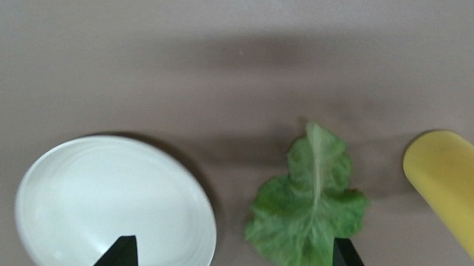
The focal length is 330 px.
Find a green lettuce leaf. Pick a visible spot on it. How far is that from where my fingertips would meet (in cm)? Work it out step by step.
Where the fingertips would meet: pixel (238, 246), depth: about 16.4 cm
Green lettuce leaf: pixel (303, 209), depth: about 32.4 cm
Forward = object depth - fingertip depth = 32.4 - 16.4 = 16.0 cm
Right of the fingertips: about 5.3 cm
Down from the fingertips: about 2.2 cm
Total distance = sqrt(forward^2 + right^2 + down^2) = sqrt(16.0^2 + 5.3^2 + 2.2^2) = 17.0 cm
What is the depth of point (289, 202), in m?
0.328
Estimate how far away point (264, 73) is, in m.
0.301
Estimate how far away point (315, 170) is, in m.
0.309
